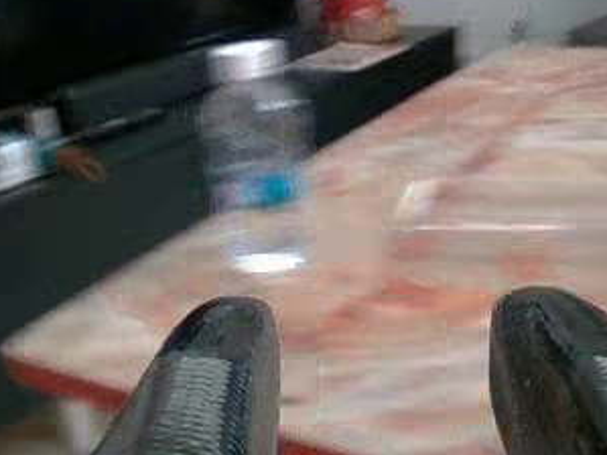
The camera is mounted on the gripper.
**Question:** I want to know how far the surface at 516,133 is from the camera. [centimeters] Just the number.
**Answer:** 74.9

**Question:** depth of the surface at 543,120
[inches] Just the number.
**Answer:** 30.7

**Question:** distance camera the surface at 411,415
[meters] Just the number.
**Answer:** 0.356

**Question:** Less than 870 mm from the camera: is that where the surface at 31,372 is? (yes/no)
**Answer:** Yes

